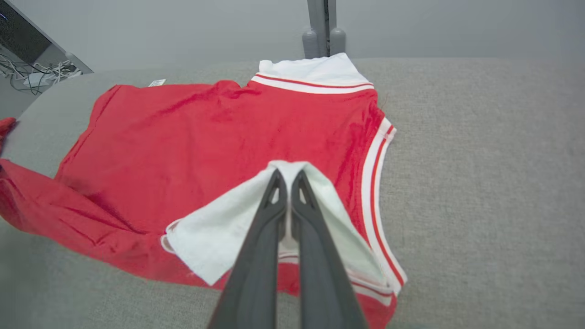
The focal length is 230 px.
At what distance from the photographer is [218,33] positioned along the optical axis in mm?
623

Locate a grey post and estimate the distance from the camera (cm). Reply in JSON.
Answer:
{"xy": [324, 27], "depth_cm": 55.0}

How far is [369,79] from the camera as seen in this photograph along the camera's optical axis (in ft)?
0.942

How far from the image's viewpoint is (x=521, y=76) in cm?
25.0

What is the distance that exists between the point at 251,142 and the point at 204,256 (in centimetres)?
15.2

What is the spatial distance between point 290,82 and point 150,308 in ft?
0.954

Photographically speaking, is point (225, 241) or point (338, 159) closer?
point (225, 241)

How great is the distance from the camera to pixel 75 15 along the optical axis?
67.4 centimetres

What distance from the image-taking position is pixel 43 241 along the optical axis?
254 millimetres

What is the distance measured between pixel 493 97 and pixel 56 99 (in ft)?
2.398

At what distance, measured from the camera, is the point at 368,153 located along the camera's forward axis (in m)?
0.224

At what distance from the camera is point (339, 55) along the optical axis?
0.337m

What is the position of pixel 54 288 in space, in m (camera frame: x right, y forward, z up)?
(-0.258, 0.226, -0.138)

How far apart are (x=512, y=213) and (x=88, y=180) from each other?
45.7cm

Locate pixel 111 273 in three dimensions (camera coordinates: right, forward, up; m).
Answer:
(-0.182, 0.219, -0.113)

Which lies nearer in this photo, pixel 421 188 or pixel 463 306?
pixel 463 306

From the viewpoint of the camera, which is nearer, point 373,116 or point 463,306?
point 463,306

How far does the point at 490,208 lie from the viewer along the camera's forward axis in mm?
182
